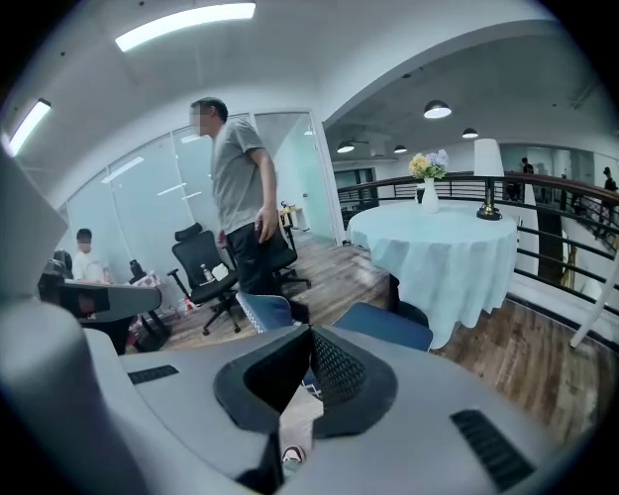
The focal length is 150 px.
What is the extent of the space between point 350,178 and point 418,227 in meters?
5.612

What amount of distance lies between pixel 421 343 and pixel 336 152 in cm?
510.7

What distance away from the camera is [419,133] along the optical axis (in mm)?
3714

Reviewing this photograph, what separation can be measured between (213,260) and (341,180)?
5126 millimetres

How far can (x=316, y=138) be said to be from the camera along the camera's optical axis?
207.6 cm

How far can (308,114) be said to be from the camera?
1.979 meters

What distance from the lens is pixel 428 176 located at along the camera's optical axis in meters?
0.645

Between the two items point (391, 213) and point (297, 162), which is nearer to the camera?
point (391, 213)

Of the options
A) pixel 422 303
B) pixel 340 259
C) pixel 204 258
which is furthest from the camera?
pixel 340 259

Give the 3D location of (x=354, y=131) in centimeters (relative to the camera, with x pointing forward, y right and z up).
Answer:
(414.6, 145.6, 386.6)

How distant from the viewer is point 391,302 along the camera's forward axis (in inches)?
39.50

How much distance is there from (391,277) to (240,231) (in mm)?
983

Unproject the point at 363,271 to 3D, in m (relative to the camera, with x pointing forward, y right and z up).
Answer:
(1.687, 0.640, -0.285)

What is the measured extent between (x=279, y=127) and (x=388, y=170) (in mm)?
5497

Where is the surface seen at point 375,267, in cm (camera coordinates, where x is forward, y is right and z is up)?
(169.0, 79.2, -24.2)

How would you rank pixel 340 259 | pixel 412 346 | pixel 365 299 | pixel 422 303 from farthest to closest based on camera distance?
pixel 340 259 → pixel 365 299 → pixel 422 303 → pixel 412 346

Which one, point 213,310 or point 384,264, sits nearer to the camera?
point 384,264

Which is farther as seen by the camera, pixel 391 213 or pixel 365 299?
pixel 365 299

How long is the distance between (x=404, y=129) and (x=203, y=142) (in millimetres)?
6038

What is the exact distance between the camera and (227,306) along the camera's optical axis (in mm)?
1415

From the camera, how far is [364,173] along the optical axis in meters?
5.615

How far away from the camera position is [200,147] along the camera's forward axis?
1.472 meters

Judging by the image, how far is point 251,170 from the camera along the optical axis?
2.308 feet
